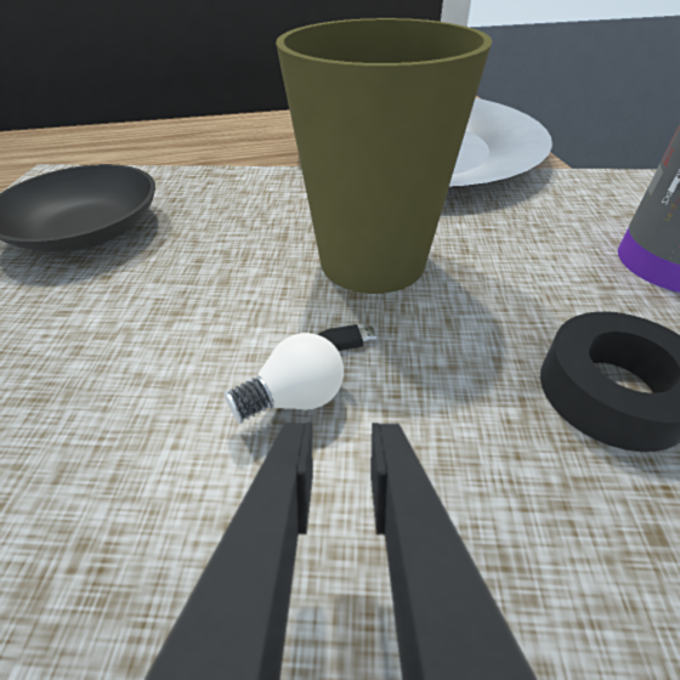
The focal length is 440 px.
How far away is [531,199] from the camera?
0.987ft

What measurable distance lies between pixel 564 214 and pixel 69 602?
0.318 meters

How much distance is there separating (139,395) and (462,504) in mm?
135

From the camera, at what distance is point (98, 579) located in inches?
5.29

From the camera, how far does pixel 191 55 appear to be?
540mm

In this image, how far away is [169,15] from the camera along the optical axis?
1.673ft

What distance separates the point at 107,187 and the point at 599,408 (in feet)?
1.046

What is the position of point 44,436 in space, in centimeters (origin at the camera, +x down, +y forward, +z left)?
(3.8, 17.1, 11.6)

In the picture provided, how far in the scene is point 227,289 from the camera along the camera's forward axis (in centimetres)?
23.6

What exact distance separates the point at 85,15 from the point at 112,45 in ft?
0.115

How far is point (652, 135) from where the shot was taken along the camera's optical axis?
2.136m

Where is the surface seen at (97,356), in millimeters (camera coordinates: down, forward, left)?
(8, 202, 111)

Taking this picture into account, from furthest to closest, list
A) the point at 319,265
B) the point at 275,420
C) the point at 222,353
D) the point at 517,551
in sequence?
the point at 319,265 > the point at 222,353 > the point at 275,420 > the point at 517,551

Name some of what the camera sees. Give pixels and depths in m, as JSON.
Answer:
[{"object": "bowl", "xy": [74, 207], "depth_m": 0.295}, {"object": "plug", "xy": [349, 336], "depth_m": 0.200}, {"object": "cup", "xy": [379, 137], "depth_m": 0.166}, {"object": "bulb", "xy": [290, 378], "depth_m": 0.159}]

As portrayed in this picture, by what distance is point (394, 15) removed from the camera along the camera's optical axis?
0.548 meters

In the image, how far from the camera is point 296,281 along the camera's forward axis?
9.44 inches

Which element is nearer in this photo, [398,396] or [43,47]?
[398,396]

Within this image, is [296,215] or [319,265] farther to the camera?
[296,215]
